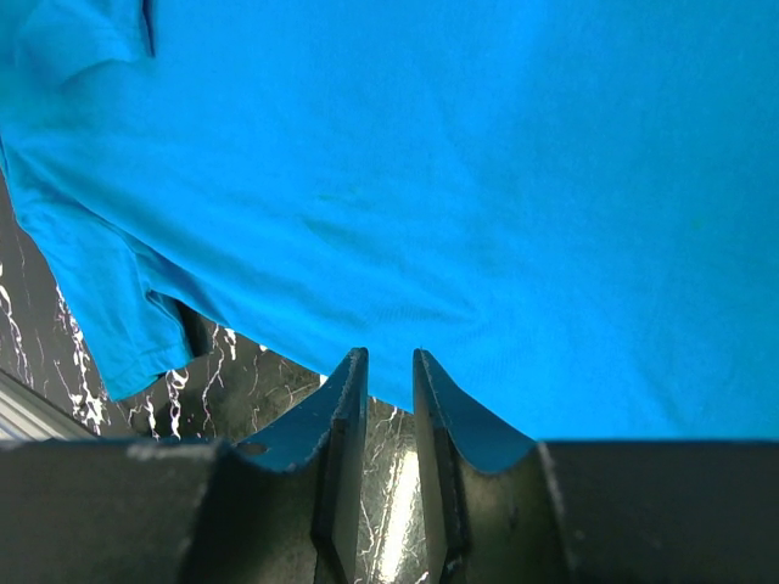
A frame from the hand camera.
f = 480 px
Question: How far is the blue cloth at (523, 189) in front of your fingers, counting only the gripper's forward direction? Answer in a sentence.
Answer: The gripper's remaining advance to be level with the blue cloth is 9.6 cm.

Question: Determine whether the gripper is lined up with the blue cloth to a tolerance of 3.3 cm. (Y/N)
Answer: N

